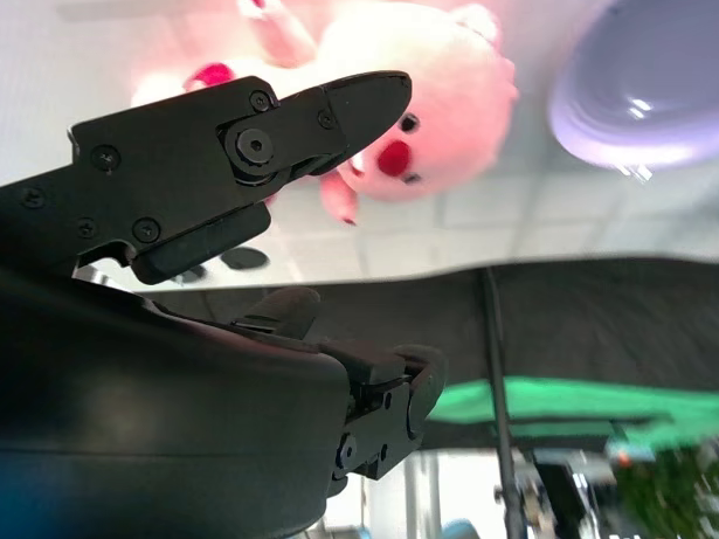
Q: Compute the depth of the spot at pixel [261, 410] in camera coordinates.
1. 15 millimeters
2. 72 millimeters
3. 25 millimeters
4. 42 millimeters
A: 2. 72 millimeters
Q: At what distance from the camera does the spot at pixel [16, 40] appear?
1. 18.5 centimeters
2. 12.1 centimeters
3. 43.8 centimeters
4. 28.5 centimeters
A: 4. 28.5 centimeters
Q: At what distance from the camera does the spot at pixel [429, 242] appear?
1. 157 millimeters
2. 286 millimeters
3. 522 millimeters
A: 3. 522 millimeters
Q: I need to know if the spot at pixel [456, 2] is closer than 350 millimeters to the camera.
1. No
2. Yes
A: 2. Yes
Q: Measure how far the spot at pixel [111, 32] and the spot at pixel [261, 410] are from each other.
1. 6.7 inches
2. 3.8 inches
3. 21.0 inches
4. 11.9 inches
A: 4. 11.9 inches
